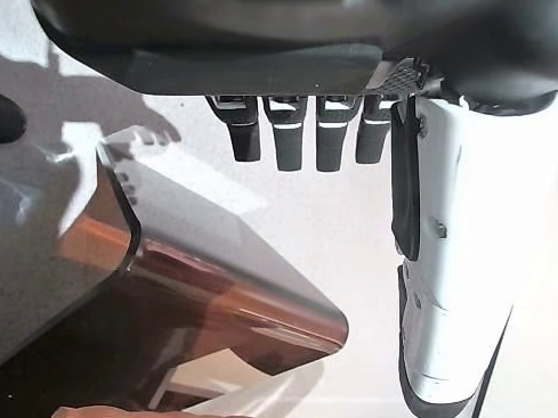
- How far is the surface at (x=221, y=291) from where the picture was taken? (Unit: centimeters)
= 34
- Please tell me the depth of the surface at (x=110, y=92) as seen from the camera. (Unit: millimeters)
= 528
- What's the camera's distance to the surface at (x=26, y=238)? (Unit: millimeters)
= 503
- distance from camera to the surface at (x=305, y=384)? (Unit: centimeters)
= 93
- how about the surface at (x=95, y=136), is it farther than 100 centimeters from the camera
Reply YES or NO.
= NO
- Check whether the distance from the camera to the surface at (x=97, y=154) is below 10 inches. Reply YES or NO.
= NO
